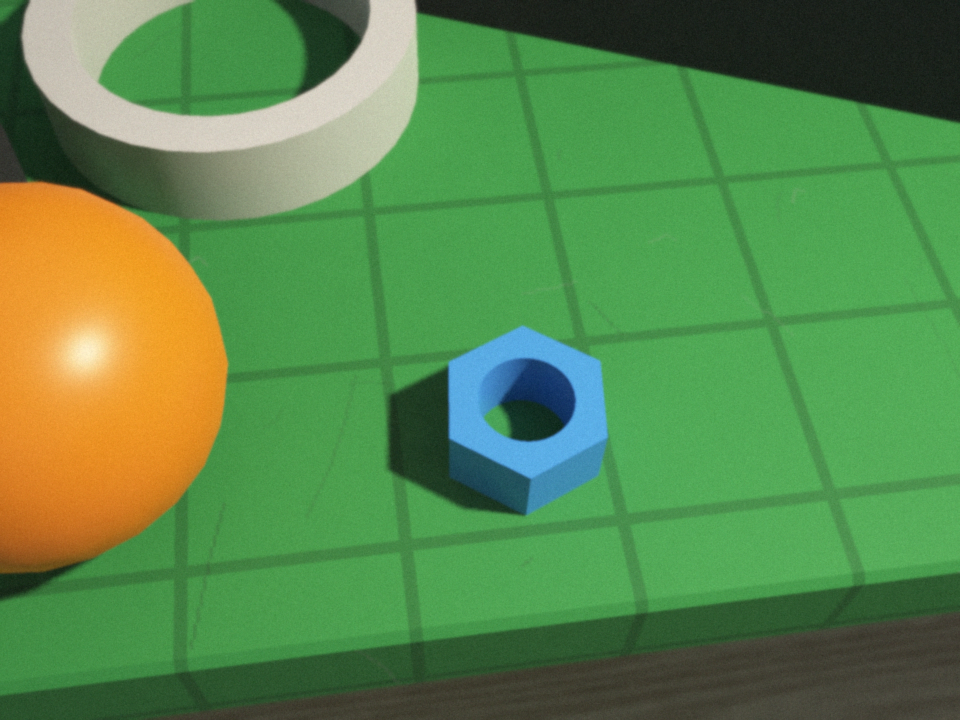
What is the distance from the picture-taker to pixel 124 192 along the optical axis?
0.273m

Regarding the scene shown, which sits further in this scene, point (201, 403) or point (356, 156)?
point (356, 156)

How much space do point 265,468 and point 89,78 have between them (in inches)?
4.26

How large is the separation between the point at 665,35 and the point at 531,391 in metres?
0.119

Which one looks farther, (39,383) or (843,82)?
(843,82)

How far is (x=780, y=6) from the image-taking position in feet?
0.935

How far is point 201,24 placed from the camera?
0.315 m

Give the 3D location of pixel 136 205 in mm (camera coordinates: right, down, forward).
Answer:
(-86, -39, 276)

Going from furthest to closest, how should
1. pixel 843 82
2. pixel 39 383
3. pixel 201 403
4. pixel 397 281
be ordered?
1. pixel 843 82
2. pixel 397 281
3. pixel 201 403
4. pixel 39 383

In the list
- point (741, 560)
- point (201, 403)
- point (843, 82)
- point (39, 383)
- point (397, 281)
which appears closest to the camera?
point (39, 383)

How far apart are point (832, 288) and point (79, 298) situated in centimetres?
17.4

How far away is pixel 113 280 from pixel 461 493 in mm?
86

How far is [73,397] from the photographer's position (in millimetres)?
178

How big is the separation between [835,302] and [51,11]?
0.209 metres

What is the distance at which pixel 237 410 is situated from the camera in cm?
24.4

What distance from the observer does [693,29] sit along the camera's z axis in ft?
0.978

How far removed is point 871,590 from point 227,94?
0.205 m

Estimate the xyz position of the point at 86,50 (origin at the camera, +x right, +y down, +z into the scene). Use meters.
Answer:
(-0.104, -0.082, 0.291)

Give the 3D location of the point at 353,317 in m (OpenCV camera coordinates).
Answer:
(-0.030, -0.010, 0.259)

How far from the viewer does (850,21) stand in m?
0.283

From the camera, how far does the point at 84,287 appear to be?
0.183 metres

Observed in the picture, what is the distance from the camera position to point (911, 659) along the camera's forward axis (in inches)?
42.10

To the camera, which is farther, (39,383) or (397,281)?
(397,281)
